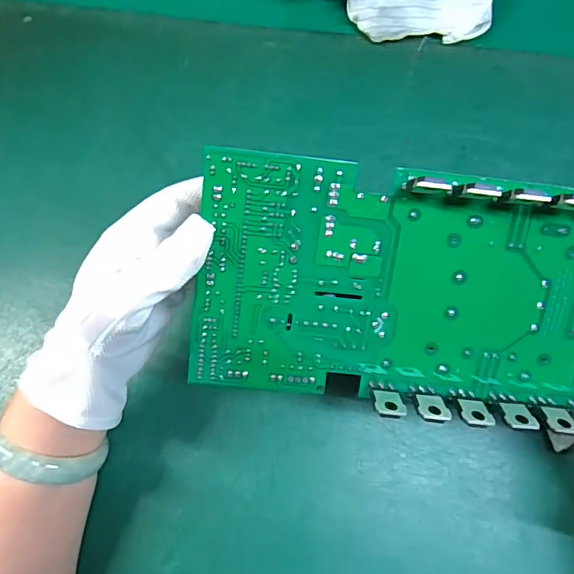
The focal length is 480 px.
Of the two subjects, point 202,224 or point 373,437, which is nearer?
point 202,224

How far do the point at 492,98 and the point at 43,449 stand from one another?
1.411ft

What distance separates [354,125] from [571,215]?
0.196 meters

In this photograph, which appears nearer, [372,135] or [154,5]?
[372,135]

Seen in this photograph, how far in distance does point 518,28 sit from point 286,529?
46.0 cm

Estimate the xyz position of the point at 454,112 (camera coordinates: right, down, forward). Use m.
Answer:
(0.145, -0.152, 0.414)

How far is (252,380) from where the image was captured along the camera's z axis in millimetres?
264

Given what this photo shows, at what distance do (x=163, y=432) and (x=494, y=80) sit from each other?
1.314 ft

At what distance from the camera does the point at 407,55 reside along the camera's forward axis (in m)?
0.425

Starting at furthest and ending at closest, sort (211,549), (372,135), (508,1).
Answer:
(508,1), (372,135), (211,549)

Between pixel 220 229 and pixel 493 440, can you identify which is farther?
pixel 493 440

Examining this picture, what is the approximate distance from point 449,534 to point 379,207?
225mm

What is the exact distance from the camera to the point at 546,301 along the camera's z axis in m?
0.259

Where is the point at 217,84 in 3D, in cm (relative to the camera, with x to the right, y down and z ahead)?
(-6.2, -18.0, 42.0)

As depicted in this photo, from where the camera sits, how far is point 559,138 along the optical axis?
0.401 m

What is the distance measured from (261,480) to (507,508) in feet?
0.543

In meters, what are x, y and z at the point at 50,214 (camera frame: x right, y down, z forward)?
(-0.194, -0.059, 0.387)

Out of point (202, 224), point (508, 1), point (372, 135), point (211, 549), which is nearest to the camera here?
point (202, 224)

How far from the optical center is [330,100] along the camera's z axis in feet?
1.314

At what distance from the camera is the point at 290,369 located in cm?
26.3

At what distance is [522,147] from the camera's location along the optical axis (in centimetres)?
40.1

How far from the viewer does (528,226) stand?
24.8cm

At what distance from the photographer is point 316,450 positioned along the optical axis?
1.120 ft
